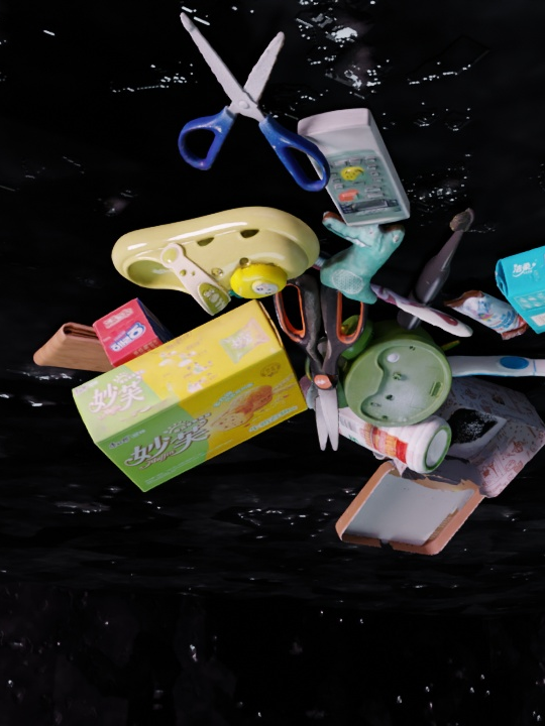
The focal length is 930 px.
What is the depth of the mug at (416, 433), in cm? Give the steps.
Edge pixels: (381, 451), (452, 440)
True size parallel to the image plane ≈ 9.7 cm
Size in pixels = √((452 − 381)² + (451 − 440)²) = 72 px
Depth = focal length × true size / size in pixels = 930 × 9.7 / 72 = 125.3 cm
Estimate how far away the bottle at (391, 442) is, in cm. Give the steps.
Edge pixels: (306, 401), (449, 443)
True size parallel to the image plane ≈ 17.6 cm
Size in pixels = √((449 − 306)² + (443 − 401)²) = 149 px
Depth = focal length × true size / size in pixels = 930 × 17.6 / 149 = 109.9 cm
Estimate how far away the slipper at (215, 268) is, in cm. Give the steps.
Edge pixels: (121, 275), (314, 233)
True size parallel to the image plane ≈ 17.3 cm
Size in pixels = √((314 − 121)² + (275 − 233)²) = 198 px
Depth = focal length × true size / size in pixels = 930 × 17.3 / 198 = 81.3 cm
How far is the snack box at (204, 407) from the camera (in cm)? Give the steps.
Edge pixels: (96, 446), (285, 351)
True size parallel to the image plane ≈ 22.3 cm
Size in pixels = √((285 − 96)² + (446 − 351)²) = 212 px
Depth = focal length × true size / size in pixels = 930 × 22.3 / 212 = 97.8 cm
